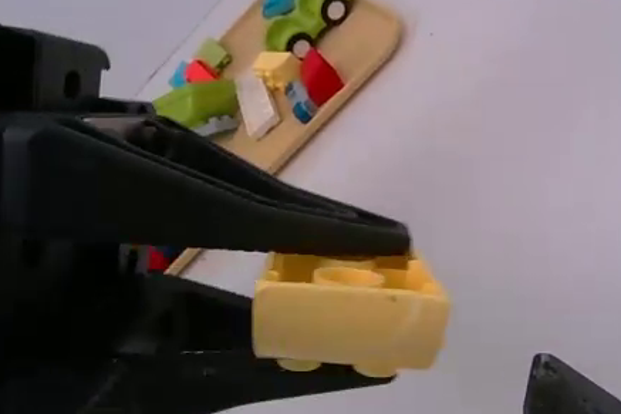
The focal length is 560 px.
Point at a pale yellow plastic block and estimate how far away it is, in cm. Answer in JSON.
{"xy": [351, 327], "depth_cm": 9.8}
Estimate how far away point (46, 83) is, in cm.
12.6
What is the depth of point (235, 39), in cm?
66.6
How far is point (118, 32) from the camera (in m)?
0.736
